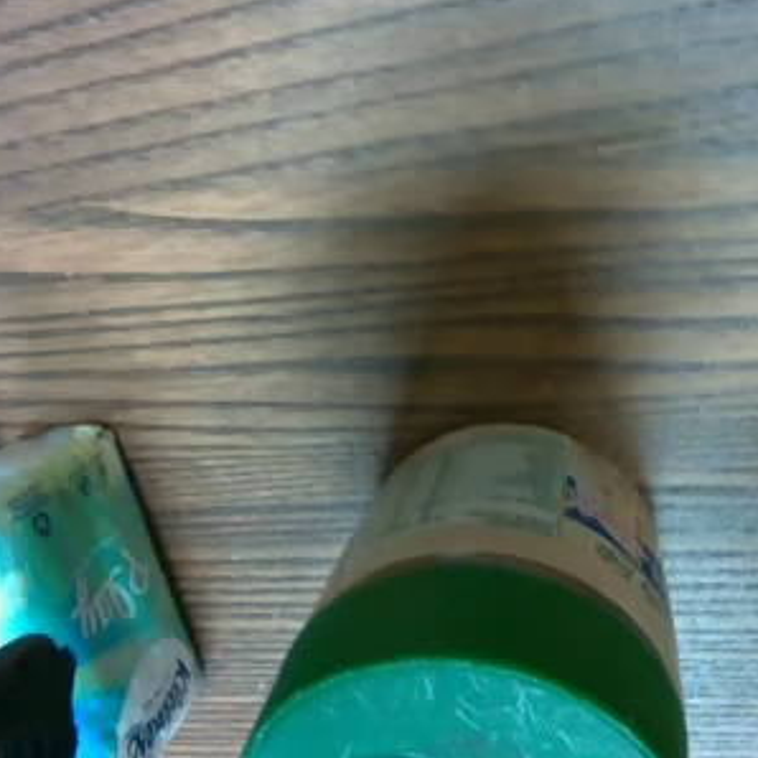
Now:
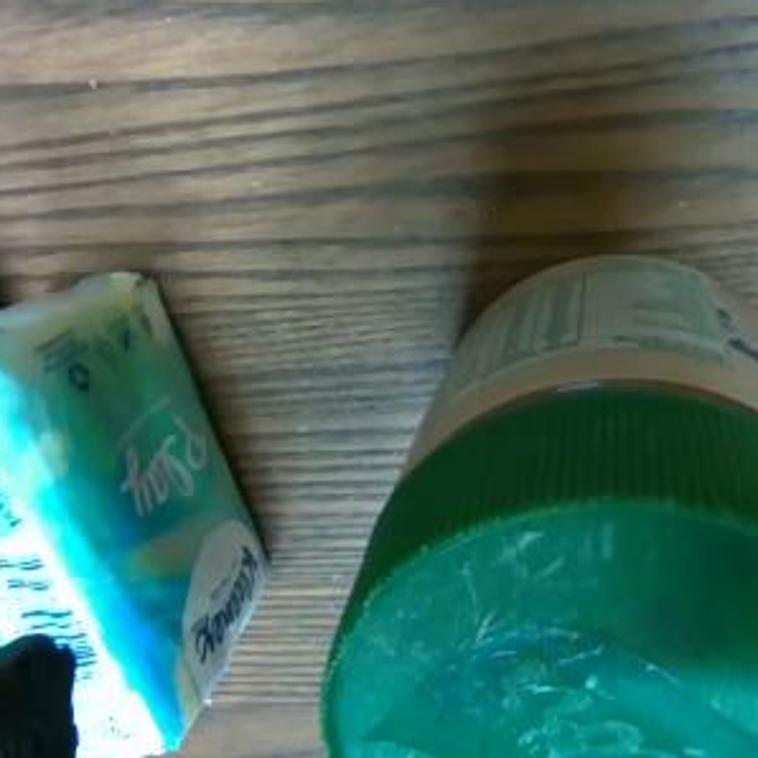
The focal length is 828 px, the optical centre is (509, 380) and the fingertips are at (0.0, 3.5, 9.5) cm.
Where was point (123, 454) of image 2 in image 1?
[74, 586]
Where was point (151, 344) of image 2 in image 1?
[105, 486]
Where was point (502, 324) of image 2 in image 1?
[400, 487]
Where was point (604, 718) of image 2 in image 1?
out of view
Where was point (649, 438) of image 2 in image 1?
[474, 605]
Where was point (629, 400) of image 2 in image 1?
[460, 571]
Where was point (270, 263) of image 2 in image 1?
[210, 420]
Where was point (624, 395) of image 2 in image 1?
[457, 567]
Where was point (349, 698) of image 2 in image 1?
out of view
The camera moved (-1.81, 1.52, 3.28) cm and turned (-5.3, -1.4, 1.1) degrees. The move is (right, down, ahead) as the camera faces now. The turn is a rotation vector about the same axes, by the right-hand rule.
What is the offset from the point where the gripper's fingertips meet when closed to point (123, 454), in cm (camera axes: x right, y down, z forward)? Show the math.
In image 1: (74, 586)
Lens distortion: small
With the camera's turn undone = (74, 586) rotated by (5.3, 1.4, -1.1) degrees = (110, 512)
Parallax in y = 512 - 454 = 58 px
Pixels from centre = 512 - 380 = 132 px
Depth = (focal length · move down - pixels from centre · move ahead) / parallax = (828 · 1.52 - 132 · 3.28) / 58 = (1258.56 - 432.96) / 58 = 825.6 / 58 = 14.2 cm
Right of the camera = (x - centre x) · depth / focal length = (123 - 509) · 14.2 / 828 = -6.6 cm
Down from the camera = (y - centre y) · depth / focal length = (454 - 380) · 14.2 / 828 = 1.3 cm
Offset = (right, down, depth) - fingertips = (-6.6, 1.3, 14.2) - (0.0, 3.5, 9.5) = (-6.6, -2.2, 4.7) cm
Between the fingers? no
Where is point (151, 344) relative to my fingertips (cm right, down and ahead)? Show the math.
In image 1: (105, 486)
Lens distortion: small
With the camera's turn undone = (105, 486) rotated by (5.3, 1.4, -1.1) degrees = (134, 415)
Parallax in y = 415 - 344 = 71 px
Pixels from centre = 415 - 380 = 35 px
Depth = (focal length · move down - pixels from centre · move ahead) / parallax = (828 · 1.52 - 35 · 3.28) / 71 = (1258.56 - 114.8) / 71 = 1143.76 / 71 = 16.1 cm
Right of the camera = (x - centre x) · depth / focal length = (151 - 509) · 16.1 / 828 = -7.0 cm
Down from the camera = (y - centre y) · depth / focal length = (344 - 380) · 16.1 / 828 = -0.7 cm
Offset = (right, down, depth) - fingertips = (-7.0, -0.7, 16.1) - (0.0, 3.5, 9.5) = (-7.0, -4.2, 6.6) cm
Between the fingers? no
